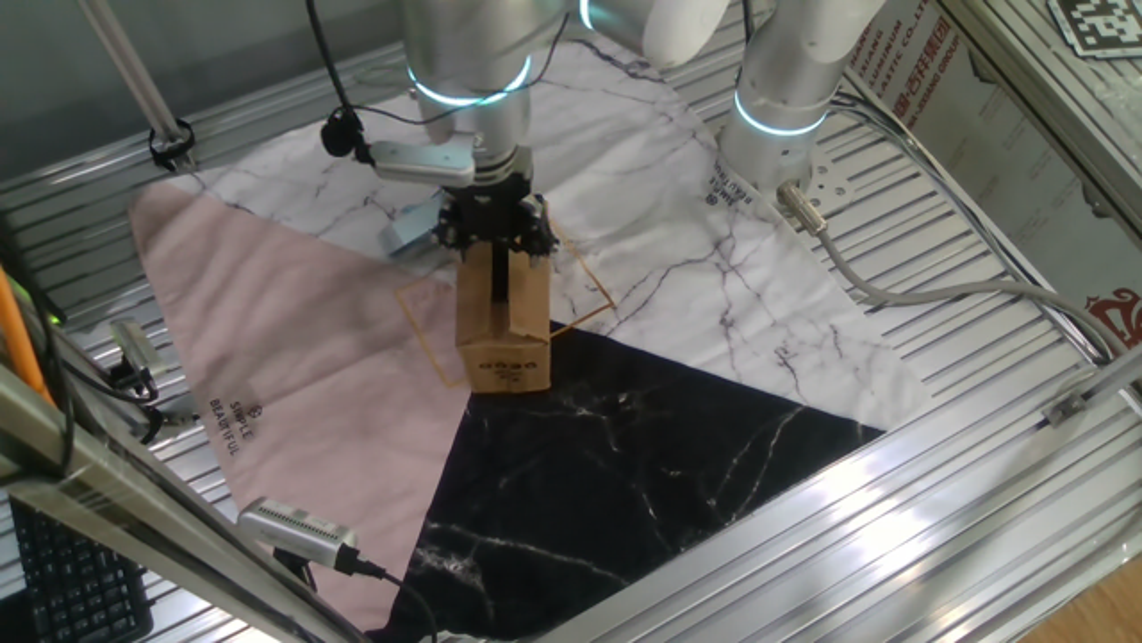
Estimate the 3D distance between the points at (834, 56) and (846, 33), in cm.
3.7
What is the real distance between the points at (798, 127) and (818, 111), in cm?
3.1
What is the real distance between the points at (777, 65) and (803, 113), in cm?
8.6
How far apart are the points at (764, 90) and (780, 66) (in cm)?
4.6
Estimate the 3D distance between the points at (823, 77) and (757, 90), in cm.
8.3
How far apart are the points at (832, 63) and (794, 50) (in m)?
0.05
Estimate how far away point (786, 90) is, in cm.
101.8
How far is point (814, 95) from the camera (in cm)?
102.6
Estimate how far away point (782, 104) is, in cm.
103.9
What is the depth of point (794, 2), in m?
0.91
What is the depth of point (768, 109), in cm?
105.7
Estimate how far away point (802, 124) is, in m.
1.07
